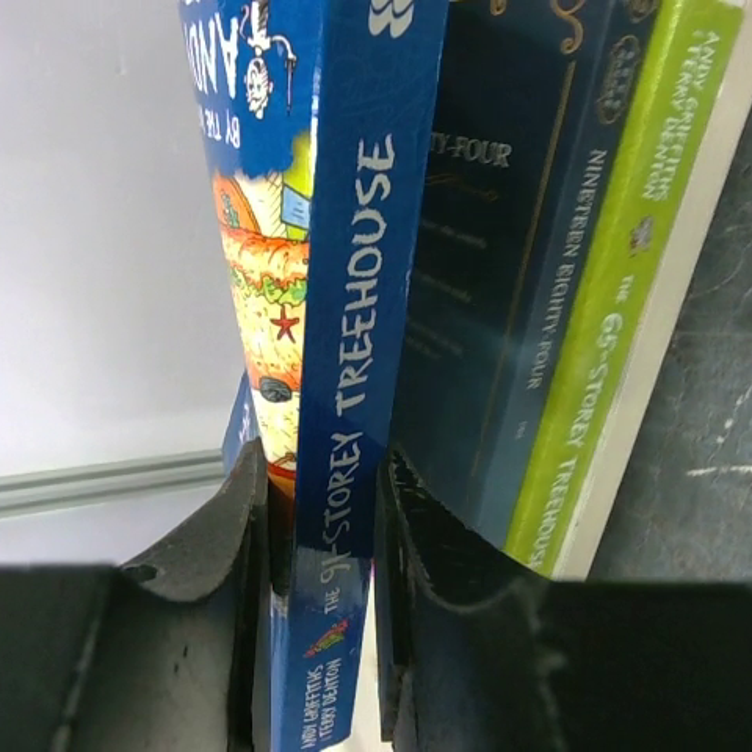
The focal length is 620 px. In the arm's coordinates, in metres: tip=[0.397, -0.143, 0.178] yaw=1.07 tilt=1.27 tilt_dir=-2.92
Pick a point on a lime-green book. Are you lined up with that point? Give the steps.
Lime-green book: at (694, 35)
Where the gripper would land if lowered straight down: (596, 427)
Gap right in the picture ≈ 0.034 m
Gap up in the picture ≈ 0.100 m
Picture right, in the arm's axes = (cos(yaw), sin(yaw)) = (cos(1.07), sin(1.07)) = (0.480, 0.877)
Picture up, in the arm's axes = (-sin(yaw), cos(yaw)) = (-0.877, 0.480)
Move = gap right × picture right + gap up × picture up = 0.034 × (0.480, 0.877) + 0.100 × (-0.877, 0.480) = (-0.071, 0.078) m
Goal = tip + move = (0.397, -0.143) + (-0.071, 0.078) = (0.326, -0.065) m
Length of the move = √((-0.071)² + 0.078²) = 0.105 m
Lined up (within 0.02 m)? 0.105 ≥ 0.02, so no
